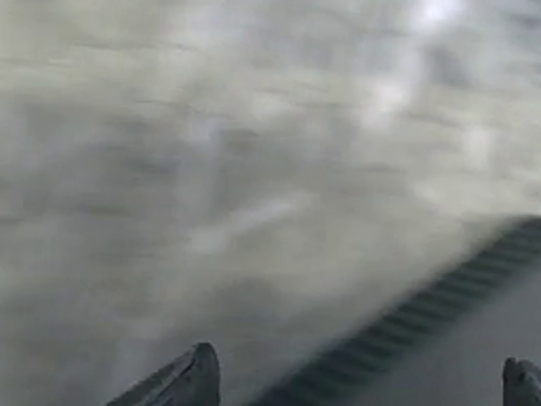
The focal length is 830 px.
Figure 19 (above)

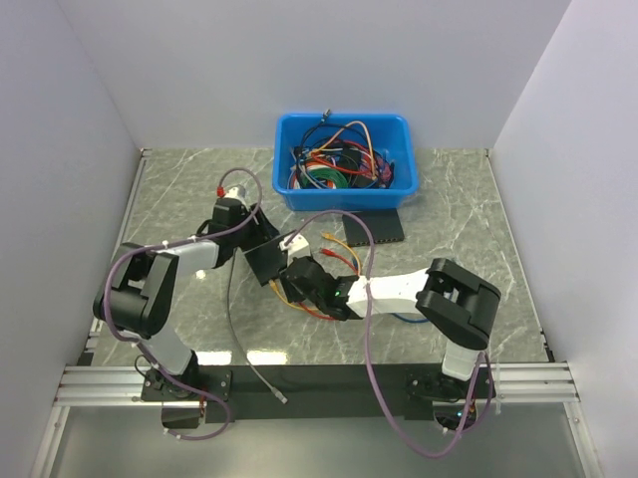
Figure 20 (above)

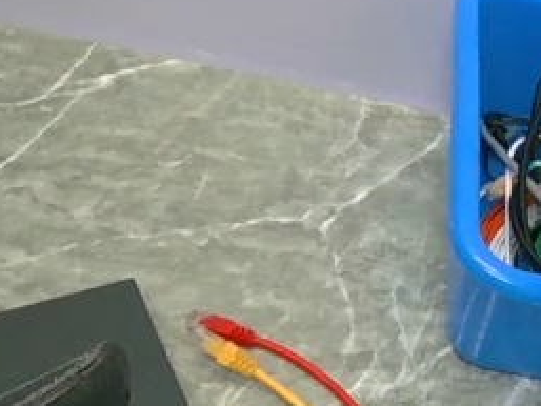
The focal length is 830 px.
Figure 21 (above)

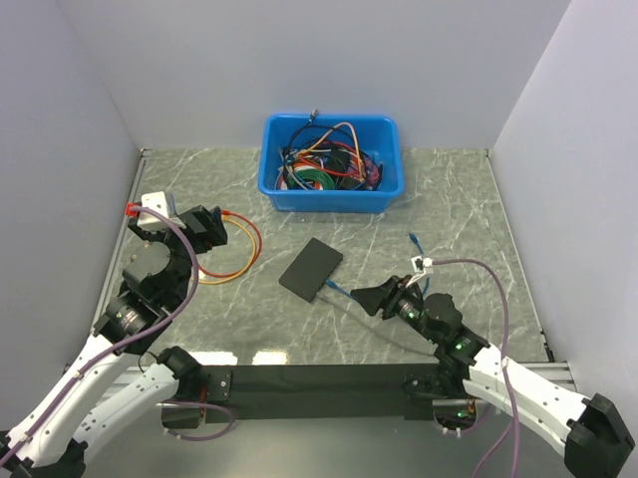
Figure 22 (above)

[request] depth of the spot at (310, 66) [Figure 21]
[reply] About 0.706 m.
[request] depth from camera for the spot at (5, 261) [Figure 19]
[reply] About 0.156 m.
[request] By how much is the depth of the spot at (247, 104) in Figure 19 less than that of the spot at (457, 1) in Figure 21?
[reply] 0.431 m.
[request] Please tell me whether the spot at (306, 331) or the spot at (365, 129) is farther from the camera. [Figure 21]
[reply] The spot at (365, 129).
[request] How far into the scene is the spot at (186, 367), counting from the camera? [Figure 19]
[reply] About 0.138 m.
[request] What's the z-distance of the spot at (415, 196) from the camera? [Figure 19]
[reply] About 0.193 m.
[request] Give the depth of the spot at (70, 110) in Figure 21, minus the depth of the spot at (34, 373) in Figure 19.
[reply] 0.499 m.
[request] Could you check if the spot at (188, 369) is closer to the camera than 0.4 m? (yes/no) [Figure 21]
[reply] No.
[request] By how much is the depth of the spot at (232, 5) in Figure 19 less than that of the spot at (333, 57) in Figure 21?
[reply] 0.526 m.
